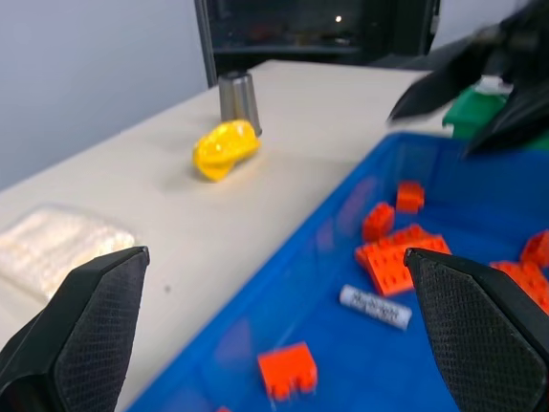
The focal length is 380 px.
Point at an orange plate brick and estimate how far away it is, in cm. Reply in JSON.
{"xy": [288, 368], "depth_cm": 21.2}
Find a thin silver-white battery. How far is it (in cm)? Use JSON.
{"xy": [386, 311], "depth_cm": 24.0}
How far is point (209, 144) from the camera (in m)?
0.414
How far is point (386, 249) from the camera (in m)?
0.280
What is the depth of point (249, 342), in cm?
21.2
